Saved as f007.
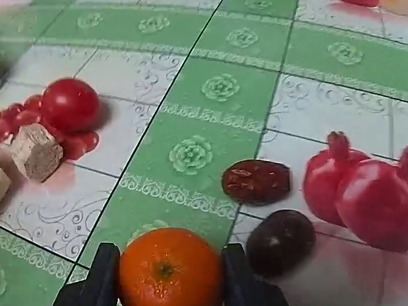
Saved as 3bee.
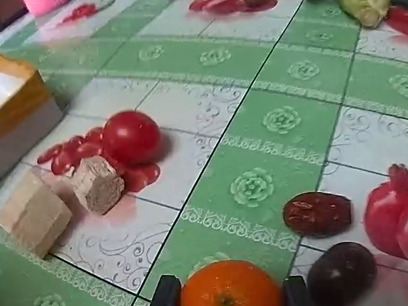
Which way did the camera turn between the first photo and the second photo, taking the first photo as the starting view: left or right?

left

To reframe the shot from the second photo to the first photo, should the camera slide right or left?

right

